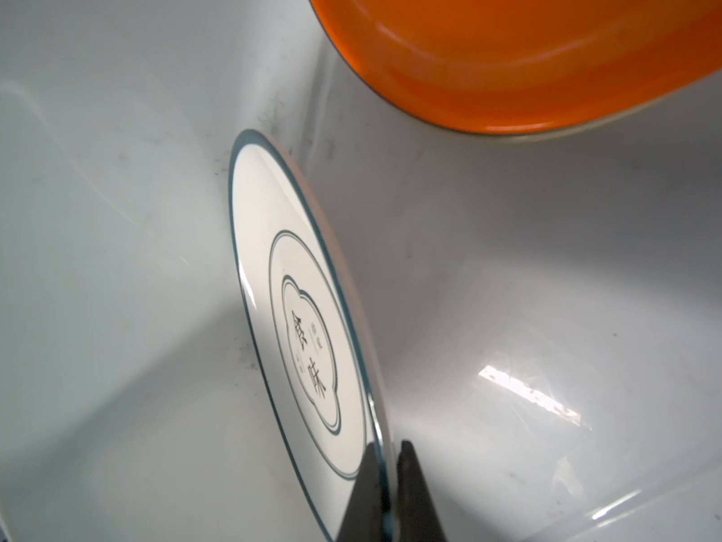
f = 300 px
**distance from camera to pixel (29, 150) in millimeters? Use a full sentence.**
Relative to the camera, pixel (29, 150) sits at a depth of 119 millimeters.

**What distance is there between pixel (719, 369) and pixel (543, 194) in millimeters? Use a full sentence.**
The distance from pixel (719, 369) to pixel (543, 194) is 69 millimeters.

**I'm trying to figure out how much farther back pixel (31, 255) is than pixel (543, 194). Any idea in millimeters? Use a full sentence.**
The difference in camera distance, pixel (31, 255) minus pixel (543, 194), is 39 millimeters.

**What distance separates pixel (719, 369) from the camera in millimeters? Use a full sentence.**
The camera is separated from pixel (719, 369) by 79 millimeters.

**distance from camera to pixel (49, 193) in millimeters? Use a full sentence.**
Pixel (49, 193) lies at roughly 129 millimeters from the camera.

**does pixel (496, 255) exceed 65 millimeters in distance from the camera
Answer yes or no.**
Yes.

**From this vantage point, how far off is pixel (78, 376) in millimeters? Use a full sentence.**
Pixel (78, 376) sits 178 millimeters from the camera.

